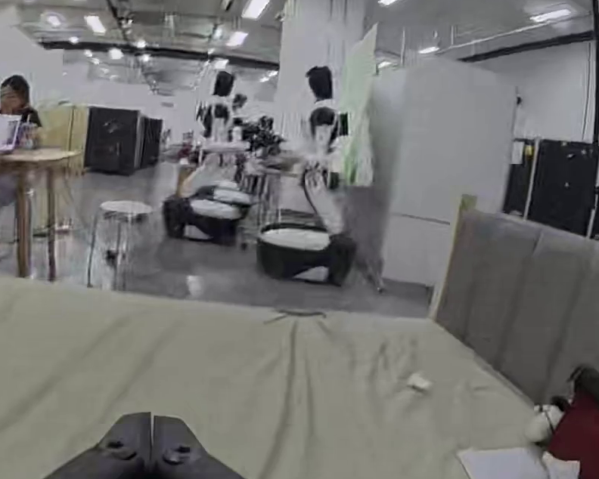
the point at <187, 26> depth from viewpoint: 7.62 meters
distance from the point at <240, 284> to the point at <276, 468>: 2.34 meters
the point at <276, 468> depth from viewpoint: 0.54 meters
